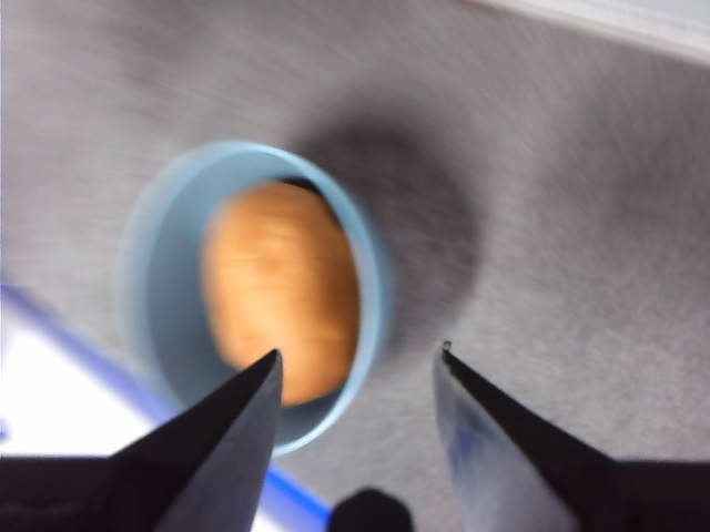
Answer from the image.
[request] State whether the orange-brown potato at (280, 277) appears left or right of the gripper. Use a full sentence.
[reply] The orange-brown potato at (280, 277) is positioned to the gripper's left.
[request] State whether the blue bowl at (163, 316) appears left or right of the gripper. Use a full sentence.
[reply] The blue bowl at (163, 316) is positioned to the gripper's left.
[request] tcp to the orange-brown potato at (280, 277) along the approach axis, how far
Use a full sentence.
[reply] Depth-wise, along the approach, the orange-brown potato at (280, 277) lies in front of the fingers by 5.3 centimetres.
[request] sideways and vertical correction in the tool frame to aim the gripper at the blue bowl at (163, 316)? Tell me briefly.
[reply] Move the gripper 9.1 centimetres left and 3.3 centimetres down.
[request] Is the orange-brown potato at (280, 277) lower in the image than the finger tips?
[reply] No.
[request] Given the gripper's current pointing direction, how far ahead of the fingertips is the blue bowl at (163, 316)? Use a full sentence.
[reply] For the fingertips to be even with the blue bowl at (163, 316), the arm must advance 9.0 centimetres.
